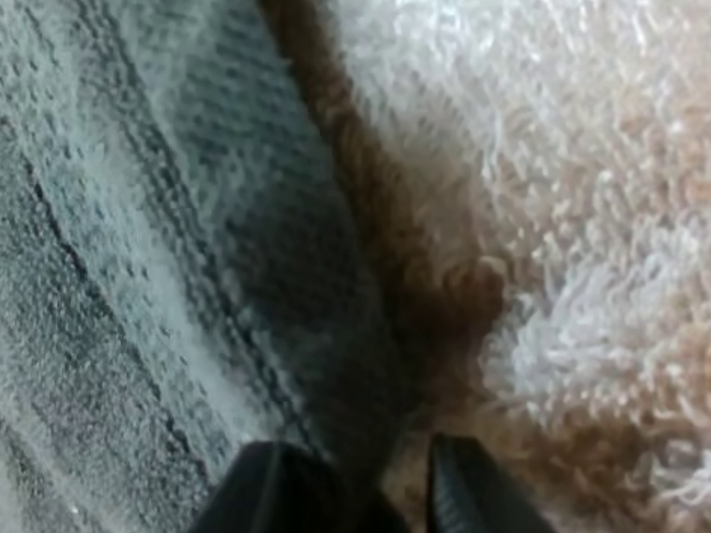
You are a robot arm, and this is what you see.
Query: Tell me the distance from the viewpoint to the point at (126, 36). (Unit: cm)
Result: It's 12.4 cm away.
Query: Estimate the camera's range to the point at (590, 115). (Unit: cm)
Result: Its depth is about 9.7 cm.
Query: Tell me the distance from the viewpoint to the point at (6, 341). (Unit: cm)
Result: I'd estimate 17.9 cm.
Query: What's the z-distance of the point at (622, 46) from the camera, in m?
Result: It's roughly 0.092 m from the lens.
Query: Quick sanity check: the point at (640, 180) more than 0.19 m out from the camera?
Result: No.
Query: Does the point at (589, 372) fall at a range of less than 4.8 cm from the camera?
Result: No.
